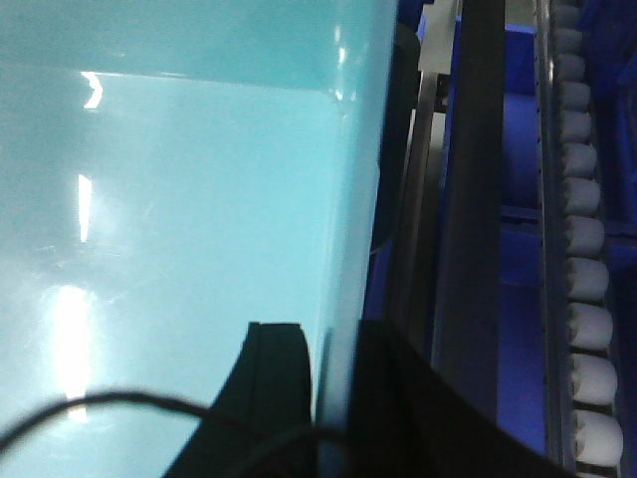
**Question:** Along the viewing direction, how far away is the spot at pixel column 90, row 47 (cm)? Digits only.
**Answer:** 21

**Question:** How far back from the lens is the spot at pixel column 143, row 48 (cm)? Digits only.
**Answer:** 21

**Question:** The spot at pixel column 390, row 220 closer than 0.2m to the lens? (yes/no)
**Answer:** No.

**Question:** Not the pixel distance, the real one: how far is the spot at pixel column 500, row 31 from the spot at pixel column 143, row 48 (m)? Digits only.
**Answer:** 0.33

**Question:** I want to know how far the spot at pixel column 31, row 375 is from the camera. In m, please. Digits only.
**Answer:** 0.21

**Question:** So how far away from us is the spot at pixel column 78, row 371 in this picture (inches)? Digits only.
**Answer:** 8

